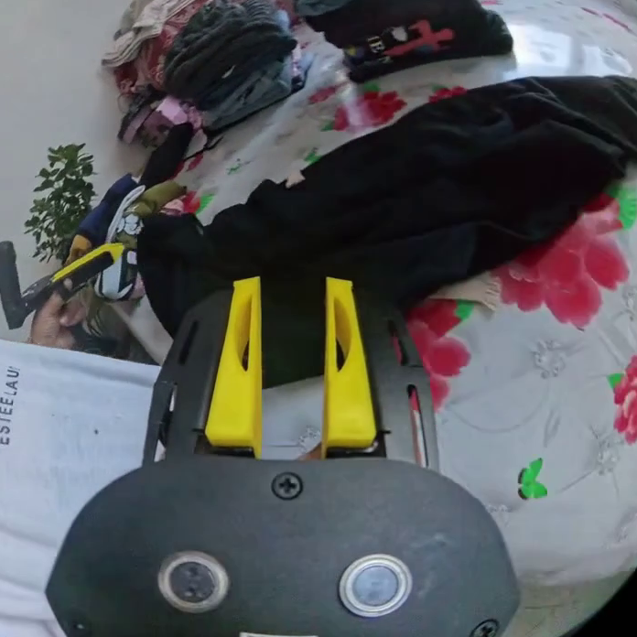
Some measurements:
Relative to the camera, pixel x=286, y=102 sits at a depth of 556 millimetres.
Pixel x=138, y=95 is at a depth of 730 millimetres.
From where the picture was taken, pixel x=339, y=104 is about 444 millimetres away.
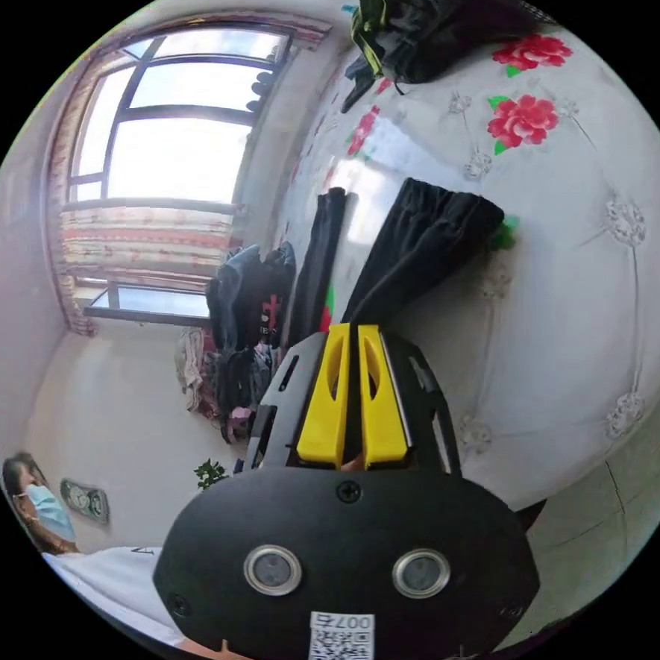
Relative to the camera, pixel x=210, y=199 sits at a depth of 1549 millimetres.
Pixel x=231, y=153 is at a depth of 1338 millimetres.
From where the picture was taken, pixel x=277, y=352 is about 1039 millimetres away.
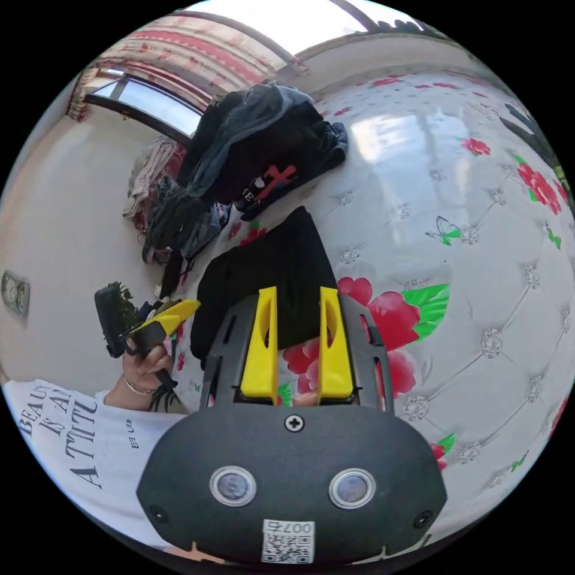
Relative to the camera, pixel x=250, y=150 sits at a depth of 322 millimetres.
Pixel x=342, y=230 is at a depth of 304 millimetres.
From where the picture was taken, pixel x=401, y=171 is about 247 millimetres away.
